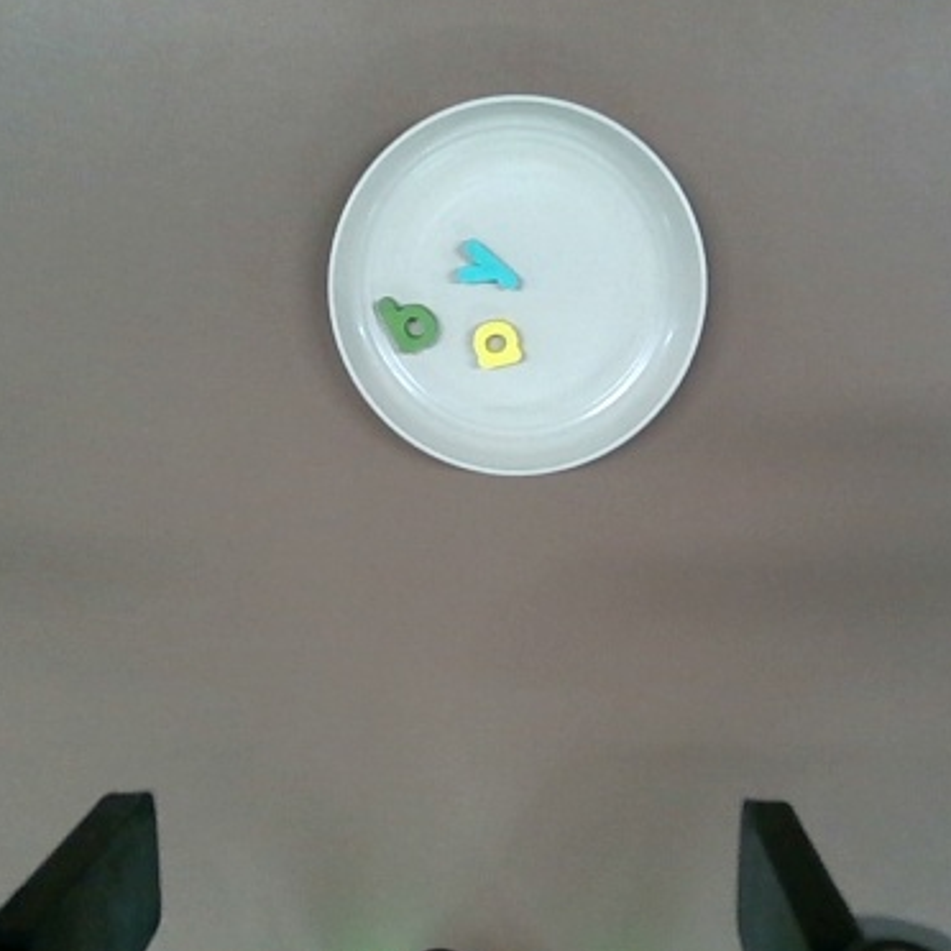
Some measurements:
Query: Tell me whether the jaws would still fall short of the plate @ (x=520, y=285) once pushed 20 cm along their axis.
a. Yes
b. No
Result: a. Yes
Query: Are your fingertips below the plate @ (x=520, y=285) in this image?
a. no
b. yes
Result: b. yes
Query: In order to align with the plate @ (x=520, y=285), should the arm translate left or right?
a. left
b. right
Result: b. right
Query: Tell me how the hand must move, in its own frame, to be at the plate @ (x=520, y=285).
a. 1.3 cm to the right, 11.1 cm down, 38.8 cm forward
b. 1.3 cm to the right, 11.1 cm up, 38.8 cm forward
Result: b. 1.3 cm to the right, 11.1 cm up, 38.8 cm forward
